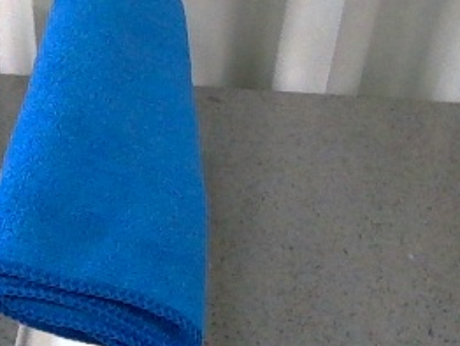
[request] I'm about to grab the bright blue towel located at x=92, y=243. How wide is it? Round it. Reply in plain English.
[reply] Roughly 10 centimeters.
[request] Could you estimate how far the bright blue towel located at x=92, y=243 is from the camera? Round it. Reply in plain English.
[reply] Roughly 31 centimeters.
